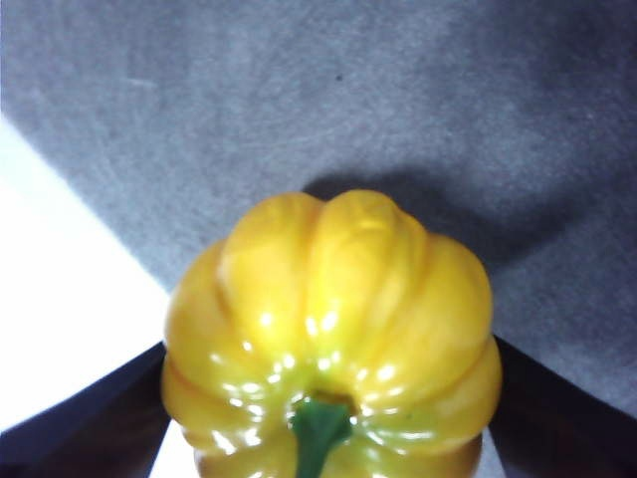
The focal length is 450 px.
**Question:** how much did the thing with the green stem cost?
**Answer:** can't tell from the photo

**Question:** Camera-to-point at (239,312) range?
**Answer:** roughly 3.2 inches

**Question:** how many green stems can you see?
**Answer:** there's one green stem.

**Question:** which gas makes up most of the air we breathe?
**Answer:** nitrogen

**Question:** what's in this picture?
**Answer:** a shiny yellow pumpkin- or pepper-like object with a green stem, seen up close against a dark grey surface with a bright white area on the left and dark gripper parts at the lower edges.

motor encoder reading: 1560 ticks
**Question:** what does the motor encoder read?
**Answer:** 1560 ticks

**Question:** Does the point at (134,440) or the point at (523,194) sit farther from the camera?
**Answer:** the point at (523,194)

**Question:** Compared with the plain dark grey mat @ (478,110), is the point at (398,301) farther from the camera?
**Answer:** no

